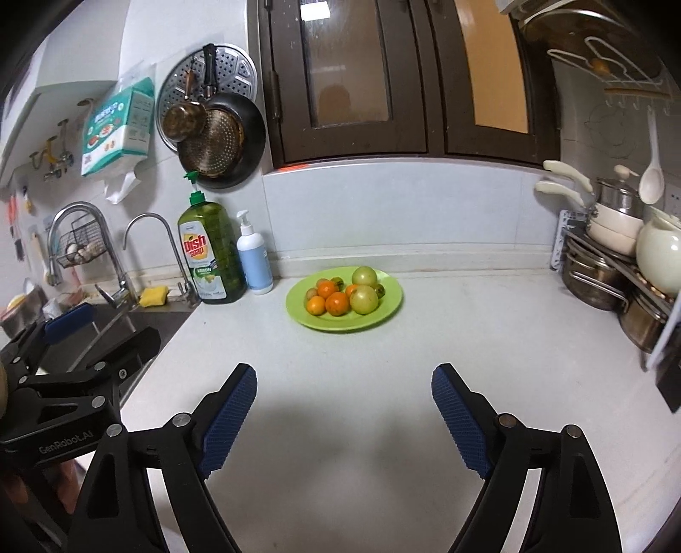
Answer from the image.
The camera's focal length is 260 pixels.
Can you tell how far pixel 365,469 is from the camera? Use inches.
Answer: 9.0 in.
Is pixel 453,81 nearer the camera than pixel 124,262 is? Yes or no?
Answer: Yes.
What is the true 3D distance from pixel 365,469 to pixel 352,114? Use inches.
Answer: 25.8 in.
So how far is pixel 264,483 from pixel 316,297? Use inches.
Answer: 12.5 in.
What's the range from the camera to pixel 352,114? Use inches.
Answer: 19.9 in.
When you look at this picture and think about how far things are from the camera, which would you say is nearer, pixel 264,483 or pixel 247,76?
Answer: Pixel 264,483.
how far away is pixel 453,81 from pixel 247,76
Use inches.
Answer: 18.0 in.
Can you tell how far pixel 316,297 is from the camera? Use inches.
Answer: 18.3 in.
